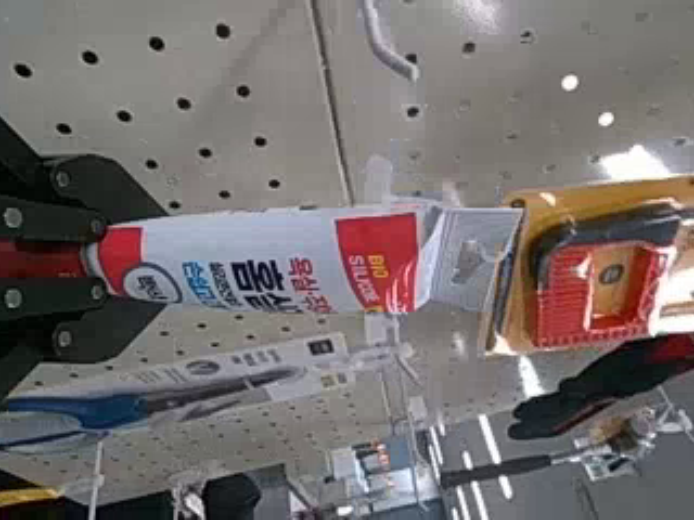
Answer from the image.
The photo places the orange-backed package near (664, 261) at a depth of 23.1 centimetres.
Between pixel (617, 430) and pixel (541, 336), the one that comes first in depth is pixel (541, 336).
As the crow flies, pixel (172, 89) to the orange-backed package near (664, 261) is 25.5 centimetres.
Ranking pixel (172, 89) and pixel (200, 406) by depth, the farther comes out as pixel (200, 406).
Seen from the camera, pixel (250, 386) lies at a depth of 26.4 centimetres.
